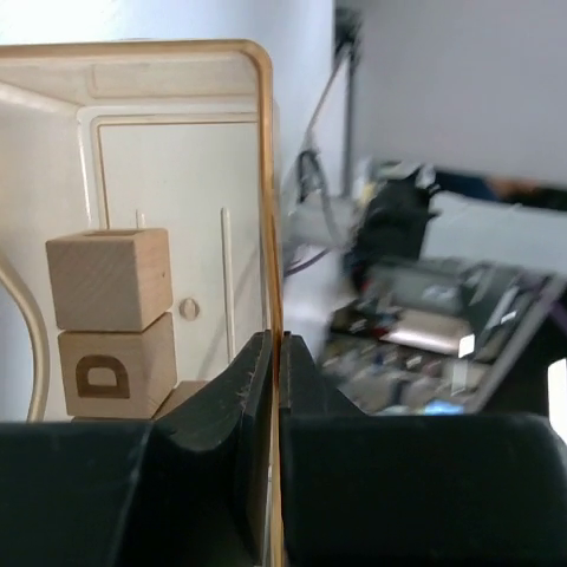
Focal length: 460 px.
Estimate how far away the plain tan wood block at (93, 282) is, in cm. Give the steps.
Real span ≈ 3.9 cm
Edge pixels: (51, 285), (170, 277)
Span in the image = √((170 − 51)² + (285 − 277)²) = 119 px
Distance from the camera = focal length × real span ÷ span in the image = 460 × 3.9 ÷ 119 = 15.1 cm
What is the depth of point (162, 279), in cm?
16.4
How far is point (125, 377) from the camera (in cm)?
15.0
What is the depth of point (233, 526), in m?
0.06
